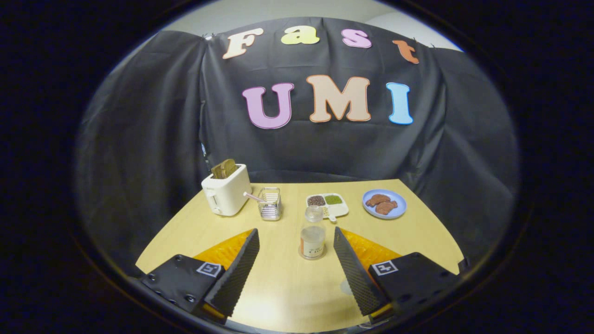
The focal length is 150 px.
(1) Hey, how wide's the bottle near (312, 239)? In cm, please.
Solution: 5.3 cm
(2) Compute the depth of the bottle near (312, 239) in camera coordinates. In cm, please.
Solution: 30.8 cm
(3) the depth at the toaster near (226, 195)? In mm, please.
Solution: 475 mm
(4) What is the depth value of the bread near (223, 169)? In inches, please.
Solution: 20.8 in
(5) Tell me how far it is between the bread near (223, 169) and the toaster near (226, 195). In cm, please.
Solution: 12.2 cm
